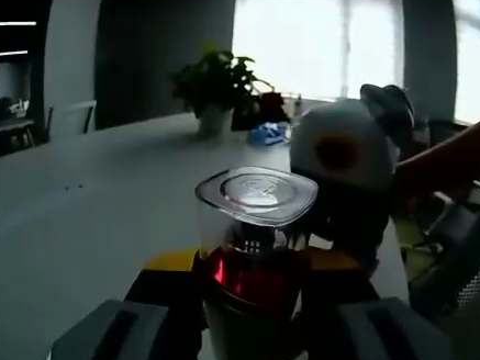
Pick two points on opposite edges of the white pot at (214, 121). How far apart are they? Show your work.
True span ~ 12.6 cm
Edge pixels: (199, 121), (231, 121)
Apparent span = 231 - 199 = 32 px
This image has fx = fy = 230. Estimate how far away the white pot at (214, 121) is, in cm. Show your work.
Distance from the camera = focal length * true span / apparent span = 230 * 12.6 / 32 = 90.6 cm
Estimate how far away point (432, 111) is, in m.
1.608
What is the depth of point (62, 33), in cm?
163.7
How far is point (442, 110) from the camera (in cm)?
155.6
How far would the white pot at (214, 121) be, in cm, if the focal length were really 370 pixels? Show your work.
Distance from the camera = focal length * true span / apparent span = 370 * 12.6 / 32 = 145.7 cm
